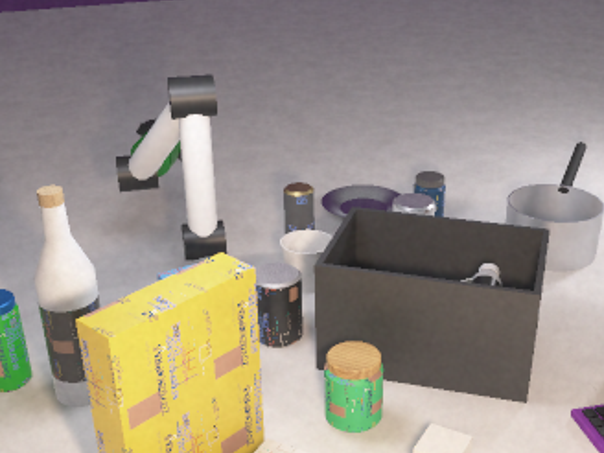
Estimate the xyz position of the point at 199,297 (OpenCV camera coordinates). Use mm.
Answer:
(-109, 76, 910)

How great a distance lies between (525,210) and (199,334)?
862 mm

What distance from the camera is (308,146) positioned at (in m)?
2.052

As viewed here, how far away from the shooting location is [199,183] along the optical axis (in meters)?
1.316

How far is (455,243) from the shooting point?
4.201 ft

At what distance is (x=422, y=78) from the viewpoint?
8.416 ft

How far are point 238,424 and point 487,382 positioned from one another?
35.1 cm

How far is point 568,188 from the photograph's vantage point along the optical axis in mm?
1565

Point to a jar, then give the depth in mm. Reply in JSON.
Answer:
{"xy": [0, 339], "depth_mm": 1150}

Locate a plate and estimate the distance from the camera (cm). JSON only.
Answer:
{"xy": [360, 197], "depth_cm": 176.0}

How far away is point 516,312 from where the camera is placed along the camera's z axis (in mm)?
1082

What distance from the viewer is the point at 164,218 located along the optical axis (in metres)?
1.699

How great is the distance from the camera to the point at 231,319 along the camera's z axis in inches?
37.69

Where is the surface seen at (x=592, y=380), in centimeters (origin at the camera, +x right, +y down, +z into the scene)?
(41.0, 21.7, 117.8)
